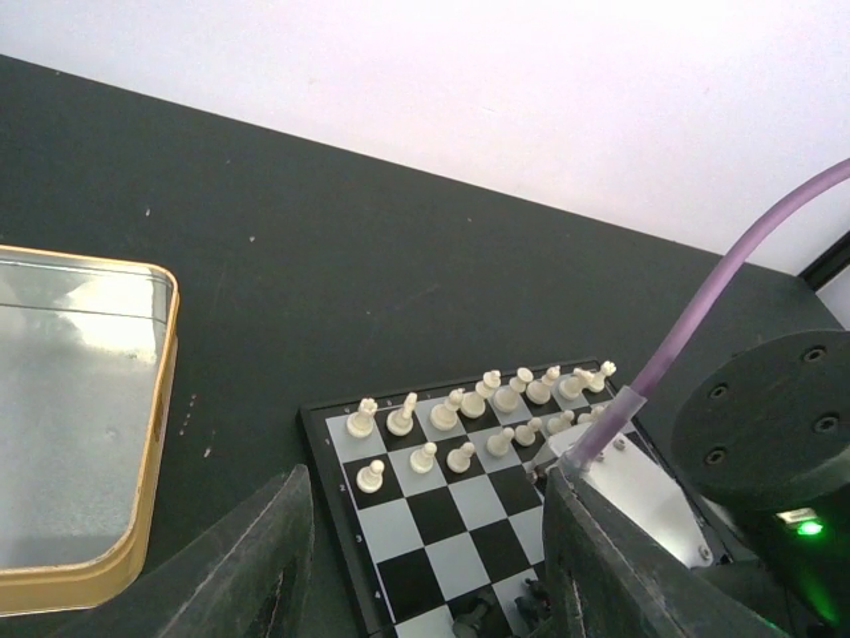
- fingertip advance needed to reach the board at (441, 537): 0.155 m
